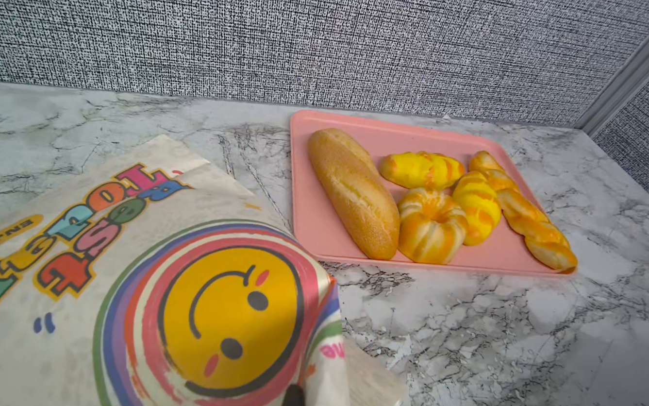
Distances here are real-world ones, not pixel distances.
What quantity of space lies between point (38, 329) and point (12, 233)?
69 mm

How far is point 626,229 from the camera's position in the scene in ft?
1.82

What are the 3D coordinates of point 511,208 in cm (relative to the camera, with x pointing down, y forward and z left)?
(0.8, 47.6, -25.9)

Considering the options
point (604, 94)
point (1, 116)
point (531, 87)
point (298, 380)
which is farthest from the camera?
point (604, 94)

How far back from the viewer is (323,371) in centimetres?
8.3

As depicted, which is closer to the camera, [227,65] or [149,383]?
[149,383]

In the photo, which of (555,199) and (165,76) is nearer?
(165,76)

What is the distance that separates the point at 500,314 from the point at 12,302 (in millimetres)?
427

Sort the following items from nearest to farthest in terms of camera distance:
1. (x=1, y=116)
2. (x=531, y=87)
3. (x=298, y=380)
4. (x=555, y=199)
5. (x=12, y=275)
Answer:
(x=298, y=380)
(x=12, y=275)
(x=1, y=116)
(x=555, y=199)
(x=531, y=87)

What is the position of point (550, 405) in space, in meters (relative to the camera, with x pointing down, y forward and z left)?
(0.186, 0.326, -0.219)

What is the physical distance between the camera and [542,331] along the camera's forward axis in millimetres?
382

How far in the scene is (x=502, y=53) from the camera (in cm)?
62.9

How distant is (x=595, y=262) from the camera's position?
19.10 inches

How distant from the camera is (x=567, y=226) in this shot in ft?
1.71

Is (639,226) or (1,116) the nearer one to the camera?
(1,116)

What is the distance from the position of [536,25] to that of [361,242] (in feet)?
1.68

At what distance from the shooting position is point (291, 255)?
0.434 ft

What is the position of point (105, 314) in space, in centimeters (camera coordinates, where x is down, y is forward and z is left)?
(4.0, 11.6, 8.4)

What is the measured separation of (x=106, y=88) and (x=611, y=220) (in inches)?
32.80

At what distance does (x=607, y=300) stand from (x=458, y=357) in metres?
0.25

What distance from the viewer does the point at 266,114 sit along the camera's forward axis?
52.0 cm

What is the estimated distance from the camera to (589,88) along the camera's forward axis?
0.73 m

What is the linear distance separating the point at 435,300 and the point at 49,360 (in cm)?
35.0
